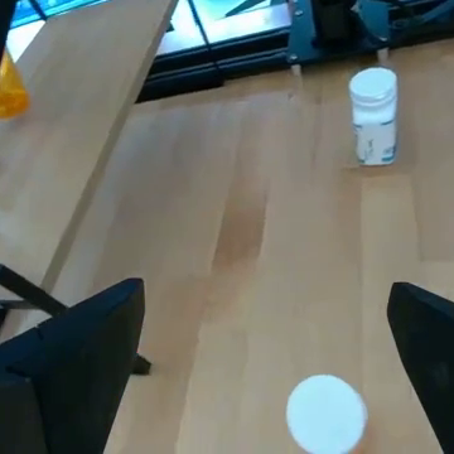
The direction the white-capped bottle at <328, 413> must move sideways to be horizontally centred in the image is left.
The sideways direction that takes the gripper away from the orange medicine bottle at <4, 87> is right.
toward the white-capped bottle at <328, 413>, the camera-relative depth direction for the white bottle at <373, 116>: closer
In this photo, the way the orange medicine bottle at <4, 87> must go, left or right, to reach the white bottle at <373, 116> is right.
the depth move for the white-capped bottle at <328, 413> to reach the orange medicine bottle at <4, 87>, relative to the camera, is farther
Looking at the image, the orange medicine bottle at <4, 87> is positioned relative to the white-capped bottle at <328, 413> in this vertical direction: up.
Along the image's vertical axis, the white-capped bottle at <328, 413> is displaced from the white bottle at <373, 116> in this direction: down.
